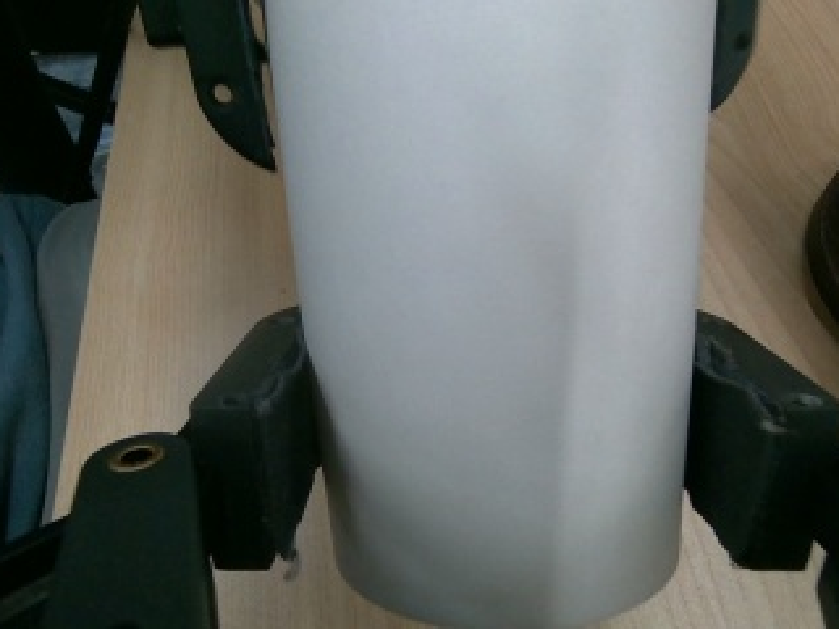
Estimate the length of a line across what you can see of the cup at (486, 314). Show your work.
Physical span ≈ 5.2 cm
Opposite edges: (302, 314), (693, 314)
Span in the image = 693 − 302 = 391 px
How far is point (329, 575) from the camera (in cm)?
15.9
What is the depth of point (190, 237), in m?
0.23
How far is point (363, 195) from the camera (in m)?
0.07
